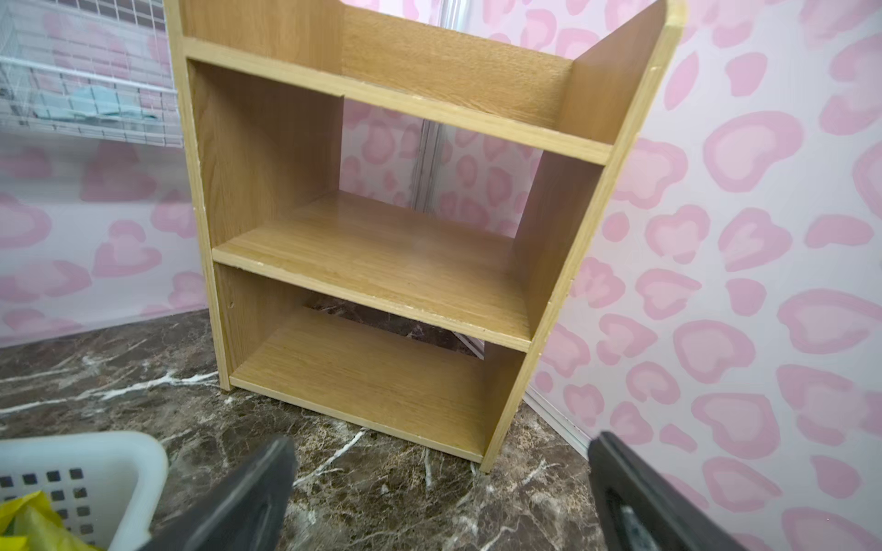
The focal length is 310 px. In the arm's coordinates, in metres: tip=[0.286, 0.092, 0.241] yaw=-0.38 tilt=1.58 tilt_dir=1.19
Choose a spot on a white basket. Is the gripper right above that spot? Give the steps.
White basket: at (99, 473)
Where the gripper would land: below the picture
Gap right in the picture ~ -0.195 m
Gap up in the picture ~ 0.059 m
Picture right, in the arm's axes = (cos(yaw), sin(yaw)) = (cos(-0.38), sin(-0.38)) = (0.929, -0.371)
Picture up, in the arm's axes = (-sin(yaw), cos(yaw)) = (0.371, 0.929)
Move = gap right * picture right + gap up * picture up = -0.195 * (0.929, -0.371) + 0.059 * (0.371, 0.929) = (-0.159, 0.127) m
New position = tip + move = (0.286, 0.092) + (-0.159, 0.127) = (0.127, 0.219) m
Distance to move = sqrt((-0.159)**2 + 0.127**2) = 0.203 m
Lined up (within 0.02 m)? 0.203 >= 0.02, so no
